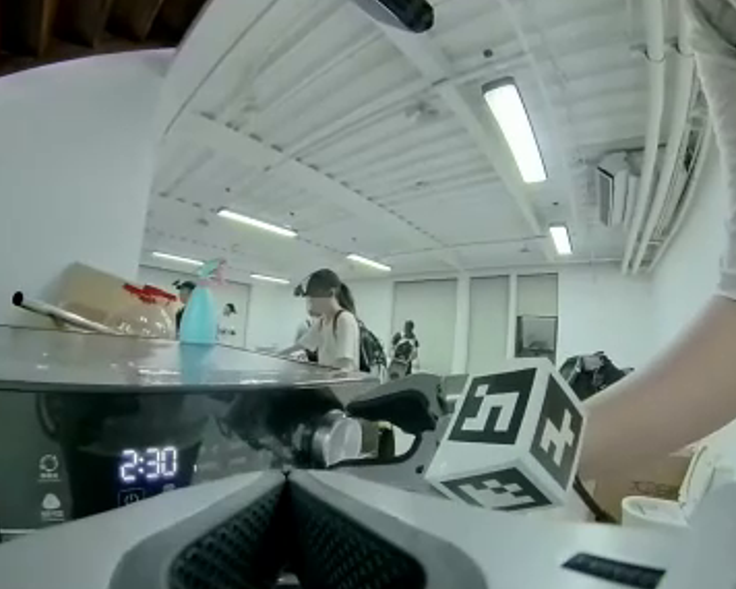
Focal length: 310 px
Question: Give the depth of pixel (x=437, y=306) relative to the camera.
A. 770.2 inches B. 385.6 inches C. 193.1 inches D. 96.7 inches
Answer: C

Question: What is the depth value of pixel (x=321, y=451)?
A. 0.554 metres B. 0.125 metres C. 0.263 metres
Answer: C

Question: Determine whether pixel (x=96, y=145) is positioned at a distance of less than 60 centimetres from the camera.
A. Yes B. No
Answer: B

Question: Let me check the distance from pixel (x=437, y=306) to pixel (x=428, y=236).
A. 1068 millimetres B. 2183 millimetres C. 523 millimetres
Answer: A

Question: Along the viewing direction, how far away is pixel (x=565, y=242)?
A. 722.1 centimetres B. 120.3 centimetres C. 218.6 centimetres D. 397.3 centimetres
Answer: D

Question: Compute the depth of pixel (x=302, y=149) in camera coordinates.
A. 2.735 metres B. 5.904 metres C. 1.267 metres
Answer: A

